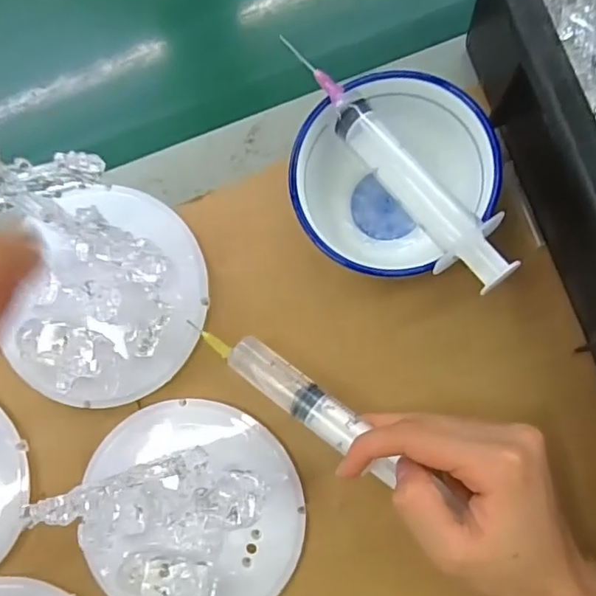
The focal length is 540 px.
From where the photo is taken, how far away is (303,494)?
300mm

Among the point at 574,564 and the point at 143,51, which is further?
the point at 143,51

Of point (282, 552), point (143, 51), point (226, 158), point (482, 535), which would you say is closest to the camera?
point (482, 535)

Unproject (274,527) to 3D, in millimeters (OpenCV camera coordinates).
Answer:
(-14, 131, 293)

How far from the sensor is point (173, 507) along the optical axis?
11.75 inches

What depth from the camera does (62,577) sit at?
299 millimetres

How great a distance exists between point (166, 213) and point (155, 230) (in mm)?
14

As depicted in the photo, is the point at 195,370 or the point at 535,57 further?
the point at 195,370

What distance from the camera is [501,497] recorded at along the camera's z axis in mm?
216

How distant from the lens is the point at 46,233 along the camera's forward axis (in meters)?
0.31

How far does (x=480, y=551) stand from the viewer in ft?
0.70

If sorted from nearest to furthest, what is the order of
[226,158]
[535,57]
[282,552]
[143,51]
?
[535,57], [282,552], [226,158], [143,51]

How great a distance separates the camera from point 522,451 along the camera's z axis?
0.22 meters

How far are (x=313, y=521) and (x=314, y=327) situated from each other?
11.3cm

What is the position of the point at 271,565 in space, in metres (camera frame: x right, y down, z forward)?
(-0.015, 0.152, 0.289)

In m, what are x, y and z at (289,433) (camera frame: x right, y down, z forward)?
(-0.005, 0.080, 0.309)

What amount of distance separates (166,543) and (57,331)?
136mm

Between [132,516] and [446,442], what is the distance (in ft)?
0.61

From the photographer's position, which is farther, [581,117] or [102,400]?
[102,400]

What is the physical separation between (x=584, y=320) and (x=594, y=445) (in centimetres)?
6.8

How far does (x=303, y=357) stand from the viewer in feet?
1.03

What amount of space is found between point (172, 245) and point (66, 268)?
6.2 centimetres

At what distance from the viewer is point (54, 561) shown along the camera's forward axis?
0.30m
